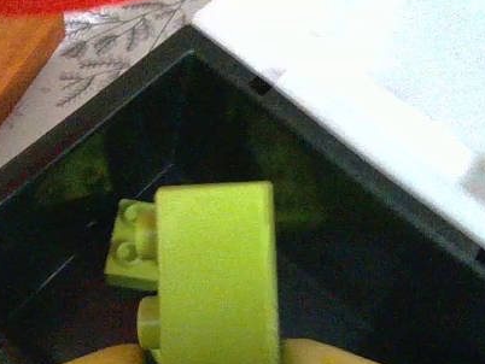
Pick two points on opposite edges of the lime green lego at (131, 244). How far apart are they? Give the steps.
Real size ≈ 3.5 cm
Edges: (131, 200), (131, 287)
Apparent size = 287 - 200 = 87 px
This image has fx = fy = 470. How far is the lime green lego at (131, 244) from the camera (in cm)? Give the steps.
Depth = focal length × real size / apparent size = 470 × 3.5 / 87 = 18.9 cm
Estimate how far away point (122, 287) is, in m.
0.20
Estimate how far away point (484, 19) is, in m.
0.21
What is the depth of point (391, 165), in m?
0.15
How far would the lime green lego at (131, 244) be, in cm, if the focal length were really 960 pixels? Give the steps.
Depth = focal length × real size / apparent size = 960 × 3.5 / 87 = 38.6 cm
